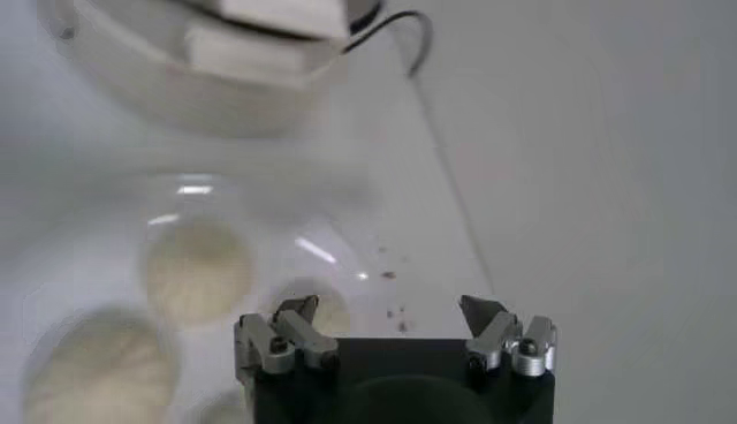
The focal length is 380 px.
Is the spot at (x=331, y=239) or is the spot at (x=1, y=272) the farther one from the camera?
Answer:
The spot at (x=331, y=239).
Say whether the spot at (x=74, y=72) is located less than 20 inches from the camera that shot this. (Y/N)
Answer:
Y.
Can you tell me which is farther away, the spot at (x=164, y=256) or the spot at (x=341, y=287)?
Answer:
The spot at (x=341, y=287).
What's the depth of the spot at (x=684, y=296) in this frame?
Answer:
12.9 inches.
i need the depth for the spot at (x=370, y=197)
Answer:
17.6 inches.
